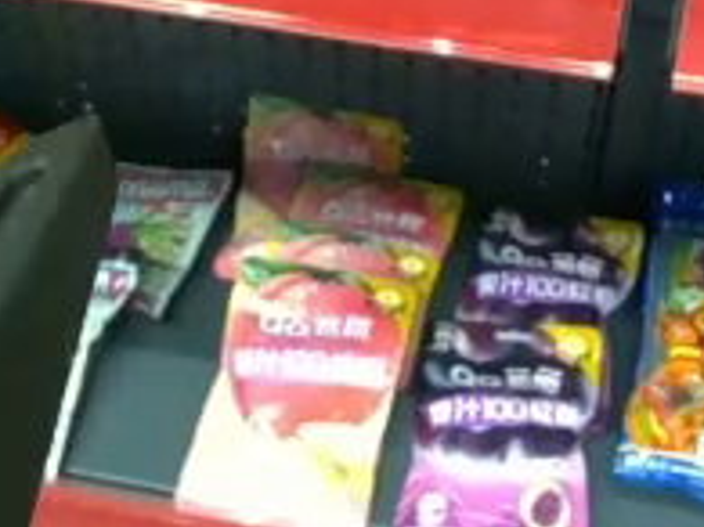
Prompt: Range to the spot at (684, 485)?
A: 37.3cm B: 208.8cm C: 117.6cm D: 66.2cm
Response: D

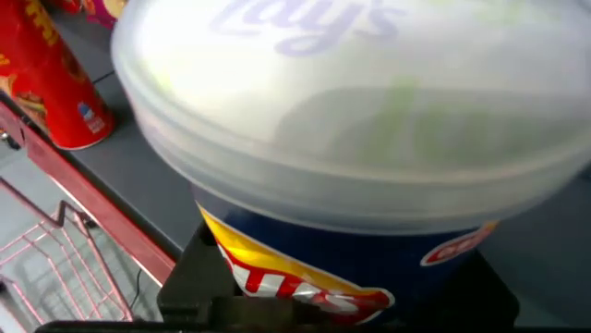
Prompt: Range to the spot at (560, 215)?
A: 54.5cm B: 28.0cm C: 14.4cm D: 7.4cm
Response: B

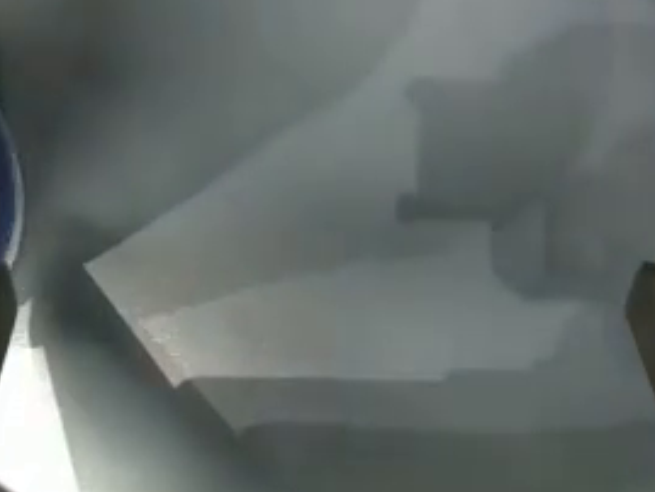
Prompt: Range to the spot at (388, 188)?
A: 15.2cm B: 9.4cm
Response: A

